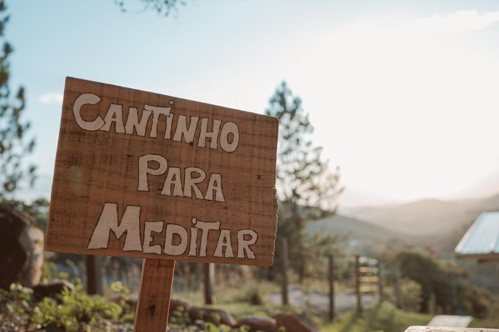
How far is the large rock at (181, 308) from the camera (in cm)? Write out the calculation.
Opposite edges: (169, 306), (190, 306)
Real span ≈ 29.5 cm
Span in the image = 190 - 169 = 21 px
Focal length ≈ 400 px
Distance = focal length × real span / span in the image = 400 × 29.5 / 21 = 561.9 cm
